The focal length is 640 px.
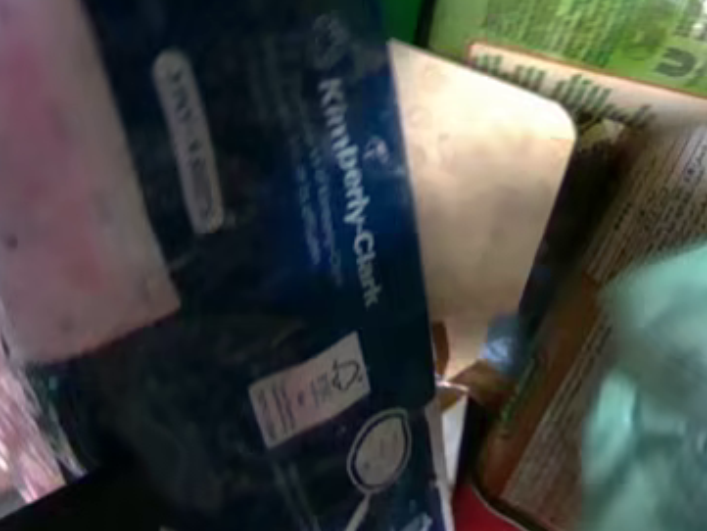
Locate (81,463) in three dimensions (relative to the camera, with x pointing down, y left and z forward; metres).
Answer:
(0.028, 0.038, 0.097)

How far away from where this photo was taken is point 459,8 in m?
0.11

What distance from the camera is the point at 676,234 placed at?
0.14 meters

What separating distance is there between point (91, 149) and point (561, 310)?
4.69 inches

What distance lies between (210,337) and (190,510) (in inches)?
1.11

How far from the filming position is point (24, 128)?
82 millimetres

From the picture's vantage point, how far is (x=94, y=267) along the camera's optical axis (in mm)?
87

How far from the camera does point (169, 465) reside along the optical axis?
97mm

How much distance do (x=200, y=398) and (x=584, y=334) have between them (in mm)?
101

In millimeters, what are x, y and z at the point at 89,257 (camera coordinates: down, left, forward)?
(-1, 33, 86)

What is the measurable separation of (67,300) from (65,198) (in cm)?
1.3

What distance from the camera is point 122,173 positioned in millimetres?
83

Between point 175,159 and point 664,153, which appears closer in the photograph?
point 175,159

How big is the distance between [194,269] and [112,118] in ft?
0.07

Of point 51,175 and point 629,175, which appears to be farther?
point 629,175

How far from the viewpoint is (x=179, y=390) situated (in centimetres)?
9.4

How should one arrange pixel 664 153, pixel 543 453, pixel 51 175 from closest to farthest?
1. pixel 51 175
2. pixel 664 153
3. pixel 543 453

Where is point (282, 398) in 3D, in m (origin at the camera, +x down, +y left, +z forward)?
(0.020, 0.010, 0.100)

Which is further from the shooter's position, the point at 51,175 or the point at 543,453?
the point at 543,453

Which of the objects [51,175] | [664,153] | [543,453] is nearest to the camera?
[51,175]

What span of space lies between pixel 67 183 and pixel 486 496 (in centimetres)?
15.1

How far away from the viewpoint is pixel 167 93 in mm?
82

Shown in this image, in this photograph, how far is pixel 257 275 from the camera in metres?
0.09
